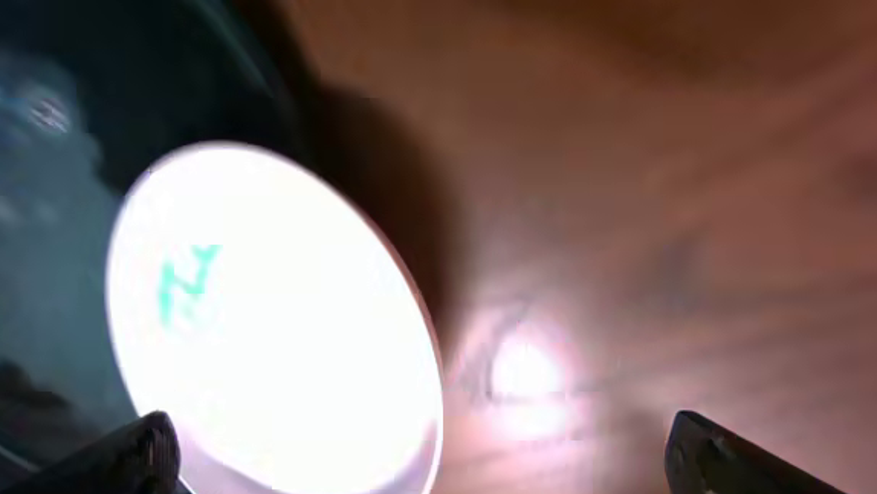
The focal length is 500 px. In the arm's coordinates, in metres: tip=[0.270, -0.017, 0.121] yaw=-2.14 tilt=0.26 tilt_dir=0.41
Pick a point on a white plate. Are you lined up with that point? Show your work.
White plate: at (271, 328)
Where the gripper would land: (481, 272)
Offset right in the image: about -0.099 m
Offset up in the image: about -0.033 m
Image right, in the arm's axes = (cos(yaw), sin(yaw)) = (cos(-2.14), sin(-2.14)) = (-0.539, -0.842)
Image up, in the arm's axes = (-sin(yaw), cos(yaw)) = (0.842, -0.539)
Move = offset right * image right + offset up * image up = -0.099 * (-0.539, -0.842) + (-0.033) * (0.842, -0.539) = (0.026, 0.101) m
Goal = tip + move = (0.270, -0.017) + (0.026, 0.101) = (0.296, 0.084) m
Length of the move = sqrt(0.026^2 + 0.101^2) = 0.104 m
Lined up (within 0.02 m)? 0.104 >= 0.02, so no
